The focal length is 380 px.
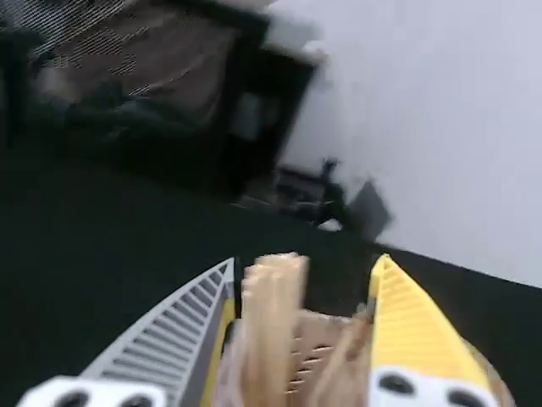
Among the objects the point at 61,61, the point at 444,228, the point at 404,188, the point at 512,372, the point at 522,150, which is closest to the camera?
the point at 512,372

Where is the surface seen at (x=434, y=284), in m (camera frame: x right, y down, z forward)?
(0.236, 0.116, 0.553)

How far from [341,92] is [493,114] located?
2.847 ft

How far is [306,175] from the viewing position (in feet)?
6.577

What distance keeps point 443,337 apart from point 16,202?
1.542 feet

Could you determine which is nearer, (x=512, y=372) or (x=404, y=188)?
(x=512, y=372)

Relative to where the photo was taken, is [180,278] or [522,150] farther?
[522,150]

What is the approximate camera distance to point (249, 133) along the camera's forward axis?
93.8cm

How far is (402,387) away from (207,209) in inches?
18.62

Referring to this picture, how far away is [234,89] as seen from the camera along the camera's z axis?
717mm

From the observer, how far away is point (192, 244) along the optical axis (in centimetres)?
46.9

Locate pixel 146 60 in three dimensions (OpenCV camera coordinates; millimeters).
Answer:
(-217, -251, 676)

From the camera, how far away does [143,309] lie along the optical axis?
1.234 ft

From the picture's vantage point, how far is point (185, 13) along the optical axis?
2.039 feet

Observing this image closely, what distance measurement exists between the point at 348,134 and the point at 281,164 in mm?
403

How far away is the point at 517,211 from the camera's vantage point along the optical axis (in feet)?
2.847

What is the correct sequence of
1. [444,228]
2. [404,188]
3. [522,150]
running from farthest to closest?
1. [404,188]
2. [444,228]
3. [522,150]

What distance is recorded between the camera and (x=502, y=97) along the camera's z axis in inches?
38.64

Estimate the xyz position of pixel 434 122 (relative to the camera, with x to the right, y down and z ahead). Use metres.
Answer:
(0.526, -0.260, 1.235)

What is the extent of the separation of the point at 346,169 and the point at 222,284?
1.720m

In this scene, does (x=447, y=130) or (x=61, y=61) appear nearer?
(x=61, y=61)

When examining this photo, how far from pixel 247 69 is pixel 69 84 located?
33.6 centimetres

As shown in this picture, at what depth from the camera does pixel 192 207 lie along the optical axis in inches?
20.71
